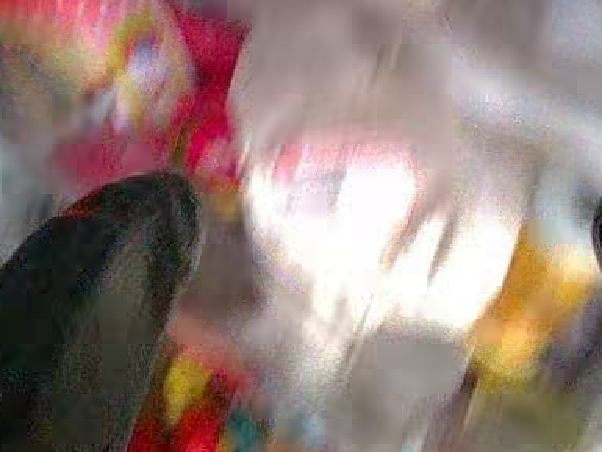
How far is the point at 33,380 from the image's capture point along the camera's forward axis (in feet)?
0.20

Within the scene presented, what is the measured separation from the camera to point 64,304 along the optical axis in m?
0.07

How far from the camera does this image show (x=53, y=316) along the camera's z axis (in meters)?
0.07

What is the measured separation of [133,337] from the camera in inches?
3.17

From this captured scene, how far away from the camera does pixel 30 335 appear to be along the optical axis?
0.06 m

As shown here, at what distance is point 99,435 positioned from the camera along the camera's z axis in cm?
7.5

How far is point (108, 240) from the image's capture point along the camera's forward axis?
7.3cm

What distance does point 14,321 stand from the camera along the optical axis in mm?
65

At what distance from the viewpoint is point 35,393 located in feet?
0.20

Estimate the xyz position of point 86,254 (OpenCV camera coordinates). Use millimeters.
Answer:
(-23, 3, 71)
